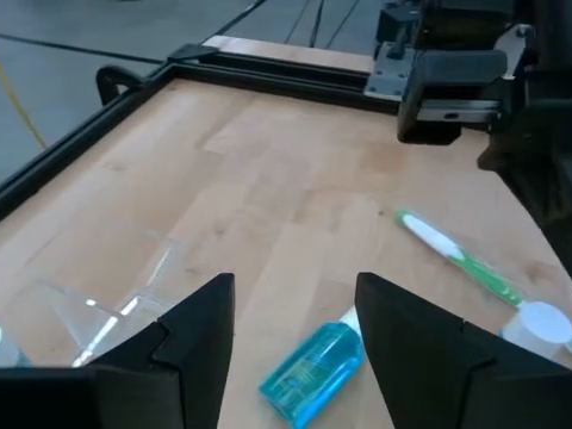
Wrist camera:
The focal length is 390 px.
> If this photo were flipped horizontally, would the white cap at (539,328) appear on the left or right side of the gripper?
left
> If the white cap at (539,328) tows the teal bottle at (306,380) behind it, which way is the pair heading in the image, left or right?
right
